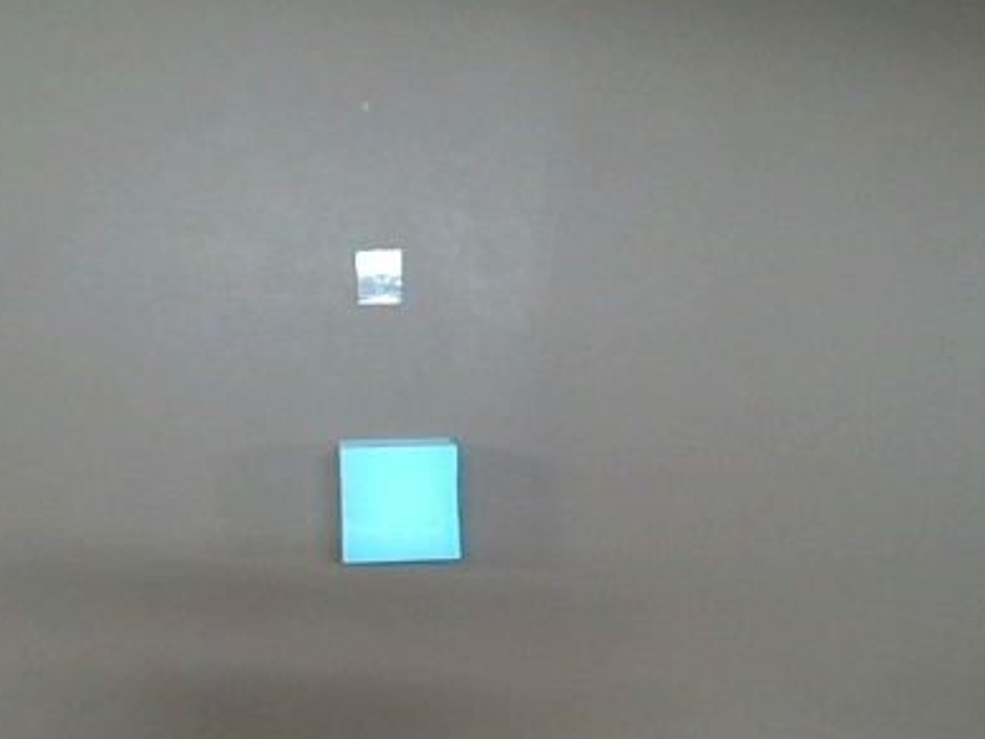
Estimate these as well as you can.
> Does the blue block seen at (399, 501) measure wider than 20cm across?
No.
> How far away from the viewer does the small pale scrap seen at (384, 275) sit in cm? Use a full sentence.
The small pale scrap seen at (384, 275) has a depth from the camera of 56.2cm.
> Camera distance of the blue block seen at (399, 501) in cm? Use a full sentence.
The image puts the blue block seen at (399, 501) at a depth of 51.8cm.
